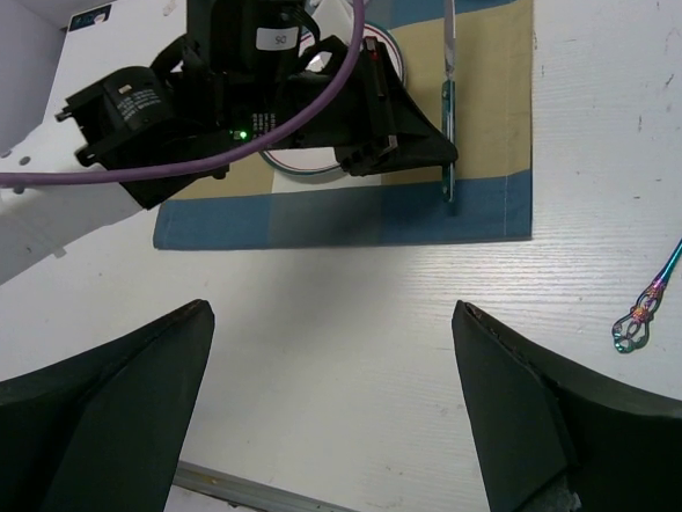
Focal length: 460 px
Is the target, the fork at (632,328), left or right of where the fingers are? Tell me briefly.
=> From what I can see, right.
Tell me how far into the scene the fork at (632,328) sits, measured from the camera. Use mm. Answer in a sentence.
=> Its depth is about 358 millimeters.
